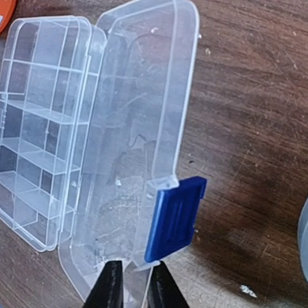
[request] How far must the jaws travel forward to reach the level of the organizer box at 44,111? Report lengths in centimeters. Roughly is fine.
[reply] about 7 cm
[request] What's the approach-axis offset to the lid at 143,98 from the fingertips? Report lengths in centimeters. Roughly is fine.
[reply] about 4 cm
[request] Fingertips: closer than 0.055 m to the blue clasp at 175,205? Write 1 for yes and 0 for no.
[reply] 1
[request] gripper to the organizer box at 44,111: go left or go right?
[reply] left
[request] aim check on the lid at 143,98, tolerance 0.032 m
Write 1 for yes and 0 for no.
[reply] 0
